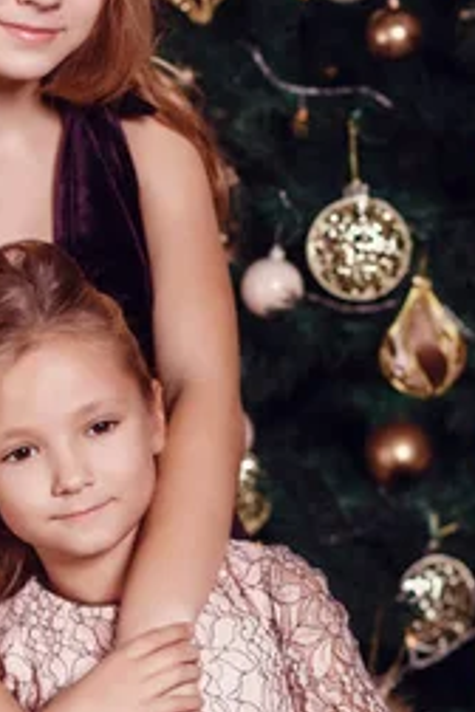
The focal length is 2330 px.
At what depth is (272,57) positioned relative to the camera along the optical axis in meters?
2.81

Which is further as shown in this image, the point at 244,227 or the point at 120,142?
the point at 244,227

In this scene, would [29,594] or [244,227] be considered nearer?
[29,594]

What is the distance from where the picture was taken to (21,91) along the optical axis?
1.97m

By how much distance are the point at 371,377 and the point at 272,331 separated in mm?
146

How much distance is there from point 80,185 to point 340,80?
3.18 ft

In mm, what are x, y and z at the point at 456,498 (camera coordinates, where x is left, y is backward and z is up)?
(-267, -2837, -174)

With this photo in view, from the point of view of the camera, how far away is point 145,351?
2.05 meters

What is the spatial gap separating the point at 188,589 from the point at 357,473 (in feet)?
3.82

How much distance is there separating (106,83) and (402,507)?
3.19 ft

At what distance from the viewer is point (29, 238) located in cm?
196

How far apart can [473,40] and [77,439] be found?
1.14 m

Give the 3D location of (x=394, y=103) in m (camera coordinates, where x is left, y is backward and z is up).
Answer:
(-0.19, -2.81, 0.30)

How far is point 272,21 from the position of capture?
9.16 feet

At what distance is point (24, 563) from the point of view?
74.5 inches

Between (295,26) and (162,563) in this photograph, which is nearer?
(162,563)

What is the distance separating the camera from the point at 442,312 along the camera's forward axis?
2.71m

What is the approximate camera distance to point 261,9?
2793mm

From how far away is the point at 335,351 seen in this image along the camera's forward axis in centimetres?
280

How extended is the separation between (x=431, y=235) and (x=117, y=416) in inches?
42.5

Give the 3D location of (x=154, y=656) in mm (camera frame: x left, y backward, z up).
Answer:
(61, -1706, -220)
